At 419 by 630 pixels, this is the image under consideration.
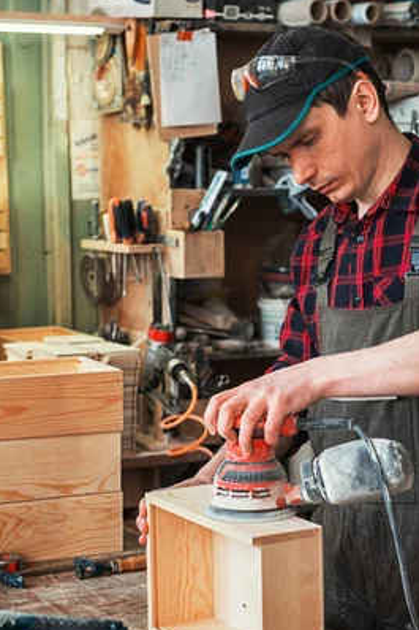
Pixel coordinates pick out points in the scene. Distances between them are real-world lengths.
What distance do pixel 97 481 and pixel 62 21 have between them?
6.90ft

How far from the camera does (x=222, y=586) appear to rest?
2366mm

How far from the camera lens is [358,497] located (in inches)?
81.1

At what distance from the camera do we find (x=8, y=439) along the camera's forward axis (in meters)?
2.88

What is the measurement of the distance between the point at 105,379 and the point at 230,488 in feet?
2.88

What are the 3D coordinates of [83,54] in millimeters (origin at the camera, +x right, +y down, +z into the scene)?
(-487, -1002, 5273)

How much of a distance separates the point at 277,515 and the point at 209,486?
10.9 inches

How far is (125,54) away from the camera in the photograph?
4999mm

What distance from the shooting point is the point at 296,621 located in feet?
6.99

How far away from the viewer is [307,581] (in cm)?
214

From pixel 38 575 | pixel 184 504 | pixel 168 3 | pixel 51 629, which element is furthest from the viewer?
pixel 168 3

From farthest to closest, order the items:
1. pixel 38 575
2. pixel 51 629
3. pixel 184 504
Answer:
pixel 38 575
pixel 184 504
pixel 51 629

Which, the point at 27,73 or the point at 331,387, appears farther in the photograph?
the point at 27,73

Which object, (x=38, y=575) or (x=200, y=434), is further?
(x=200, y=434)

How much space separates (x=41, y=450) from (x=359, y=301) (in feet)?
2.59

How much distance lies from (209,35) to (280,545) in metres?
3.04

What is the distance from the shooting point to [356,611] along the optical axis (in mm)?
2549

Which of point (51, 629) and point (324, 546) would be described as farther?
point (324, 546)

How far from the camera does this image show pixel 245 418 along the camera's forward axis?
2.06 metres

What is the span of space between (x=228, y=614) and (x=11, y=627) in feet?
1.84

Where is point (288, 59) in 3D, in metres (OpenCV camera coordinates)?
(0.14, -0.45, 2.40)

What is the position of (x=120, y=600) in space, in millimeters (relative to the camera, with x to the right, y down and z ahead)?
(-168, 543, 2590)

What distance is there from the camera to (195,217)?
4.79m
